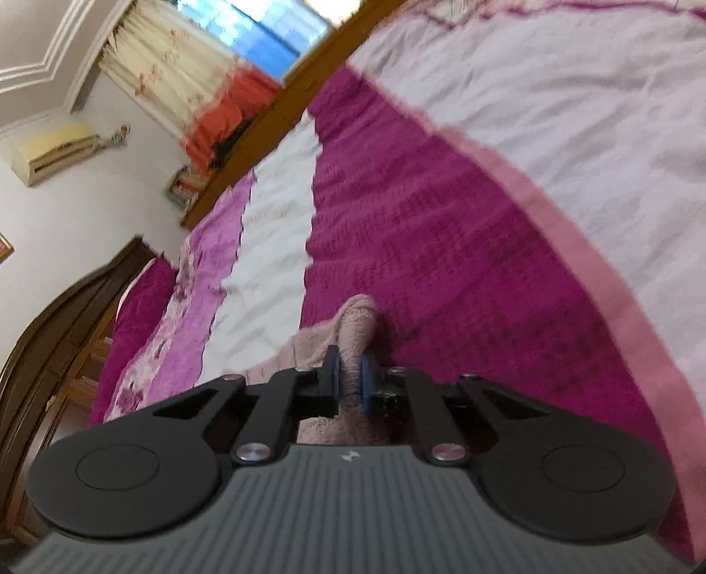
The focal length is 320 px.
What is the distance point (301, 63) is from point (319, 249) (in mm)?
2348

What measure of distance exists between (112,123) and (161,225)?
127.4 cm

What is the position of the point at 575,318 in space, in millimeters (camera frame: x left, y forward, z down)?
(-75, 92, 14)

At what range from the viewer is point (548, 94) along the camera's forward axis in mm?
159

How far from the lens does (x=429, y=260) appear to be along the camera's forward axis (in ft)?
0.579

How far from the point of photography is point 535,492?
0.040 m

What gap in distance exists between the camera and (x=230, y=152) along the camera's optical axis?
2.190 metres

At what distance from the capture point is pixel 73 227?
1.584 meters

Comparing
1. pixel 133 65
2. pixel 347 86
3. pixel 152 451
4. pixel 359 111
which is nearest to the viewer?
pixel 152 451

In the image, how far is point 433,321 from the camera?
0.489 ft

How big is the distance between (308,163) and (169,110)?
7.645 ft

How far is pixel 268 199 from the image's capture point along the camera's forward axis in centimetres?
72.0

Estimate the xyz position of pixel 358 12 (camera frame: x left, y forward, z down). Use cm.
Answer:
(-4.1, 173.9, -181.6)

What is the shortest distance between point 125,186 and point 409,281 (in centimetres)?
288.9

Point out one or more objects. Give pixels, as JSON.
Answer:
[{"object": "window", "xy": [260, 32]}]

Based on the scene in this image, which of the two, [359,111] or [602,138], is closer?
[602,138]

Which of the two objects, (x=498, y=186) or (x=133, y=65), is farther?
(x=133, y=65)

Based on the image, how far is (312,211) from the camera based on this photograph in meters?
0.462
